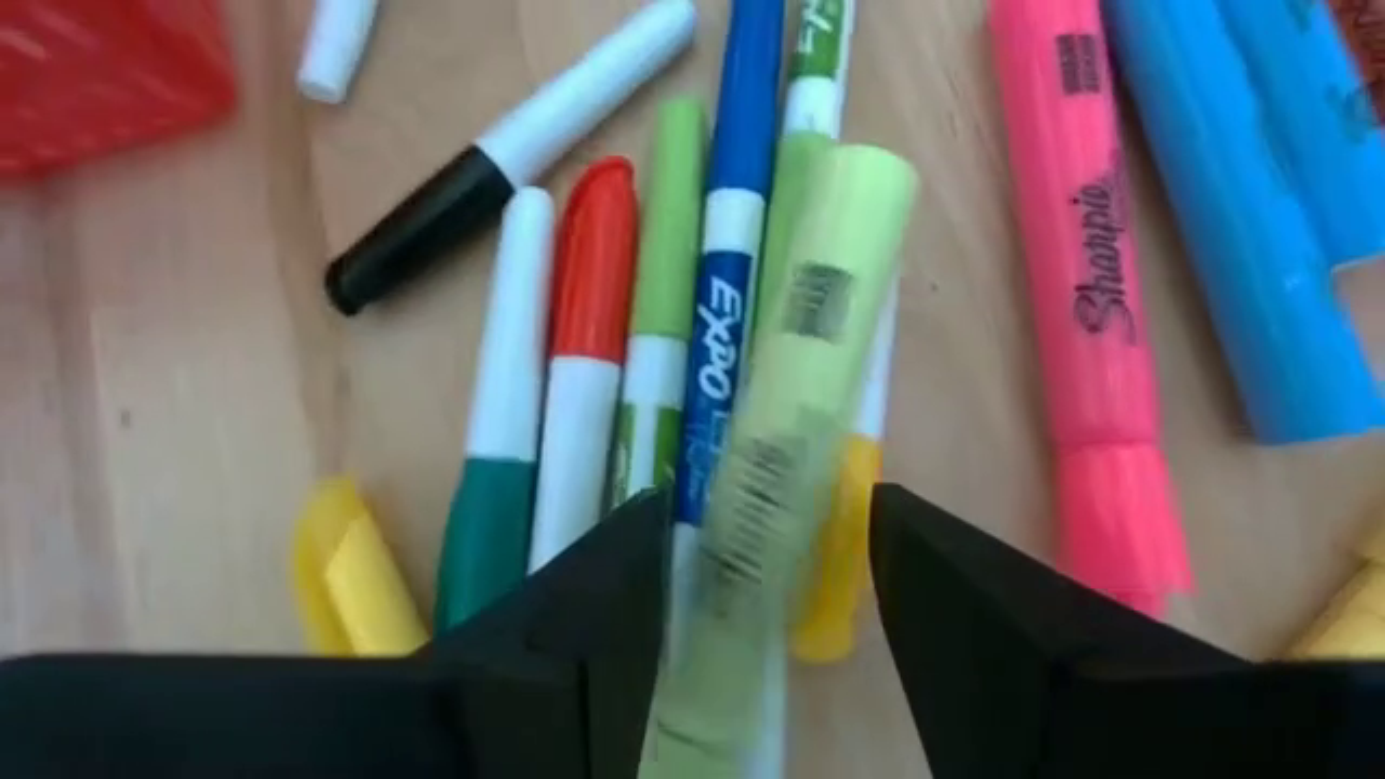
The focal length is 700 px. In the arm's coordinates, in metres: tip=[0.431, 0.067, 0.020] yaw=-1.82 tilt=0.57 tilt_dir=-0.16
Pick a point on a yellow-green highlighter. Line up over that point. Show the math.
Yellow-green highlighter: pixel (790, 390)
Where the gripper would land: (763, 510)
Offset right in the picture ≈ 0.005 m
Offset up in the picture ≈ 0.019 m
Picture right, in the arm's axes = (cos(yaw), sin(yaw)) = (cos(-1.82), sin(-1.82)) = (-0.247, -0.969)
Picture up, in the arm's axes = (-sin(yaw), cos(yaw)) = (0.969, -0.247)
Move = offset right × picture right + offset up × picture up = 0.005 × (-0.247, -0.969) + 0.019 × (0.969, -0.247) = (0.017, -0.010) m
Target = tip + move = (0.431, 0.067) + (0.017, -0.010) = (0.448, 0.057) m
Length of the move = √(0.017² + (-0.010)²) = 0.01972 m
Lined up already (within 0.02 m)? 0.01972 < 0.02, so yes
